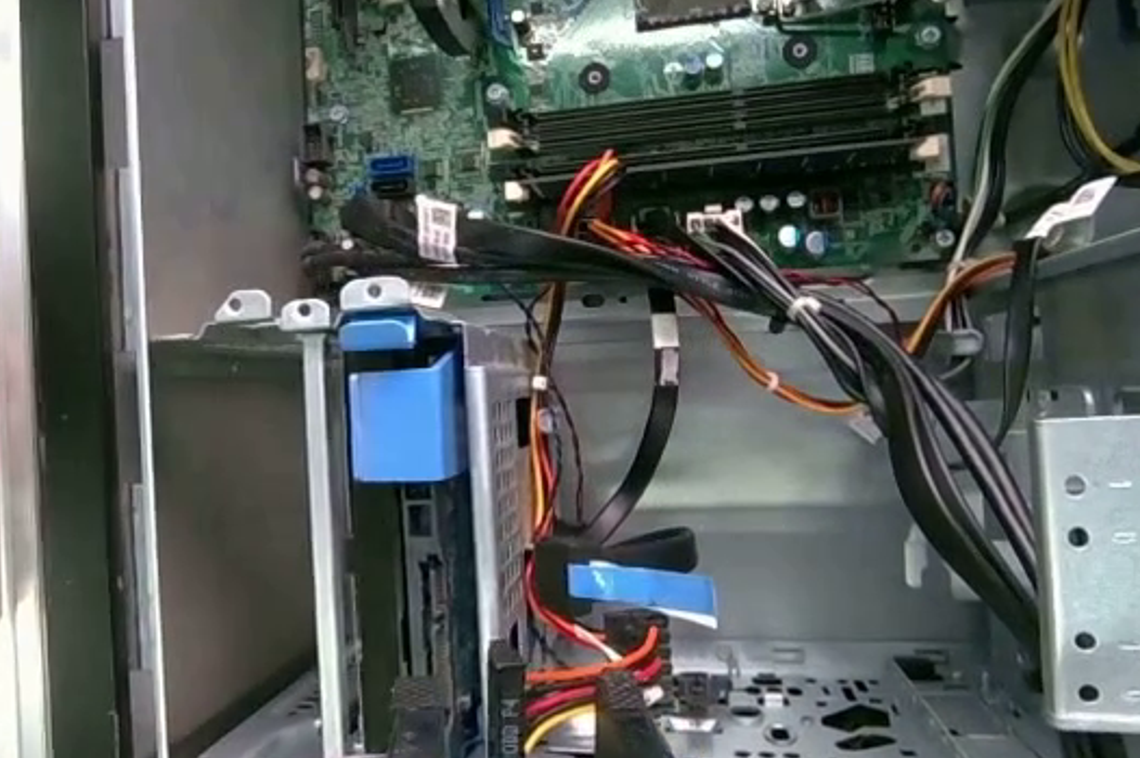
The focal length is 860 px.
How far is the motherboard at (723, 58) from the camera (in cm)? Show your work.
Physical size ≈ 24.4 cm
Edge pixels: (306, 58), (954, 58)
Size in the image = 954 - 306 = 648 px
Distance from the camera = focal length · physical size / size in the image = 860 · 24.4 / 648 = 32.4 cm
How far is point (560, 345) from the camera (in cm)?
35.0
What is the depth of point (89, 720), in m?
0.20
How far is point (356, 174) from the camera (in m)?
0.35
